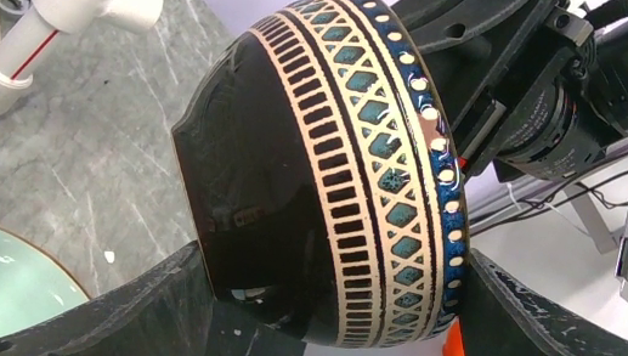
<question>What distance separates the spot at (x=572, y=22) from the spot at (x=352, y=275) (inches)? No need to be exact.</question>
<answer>6 in.</answer>
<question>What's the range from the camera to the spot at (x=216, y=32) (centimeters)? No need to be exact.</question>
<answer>73 cm.</answer>
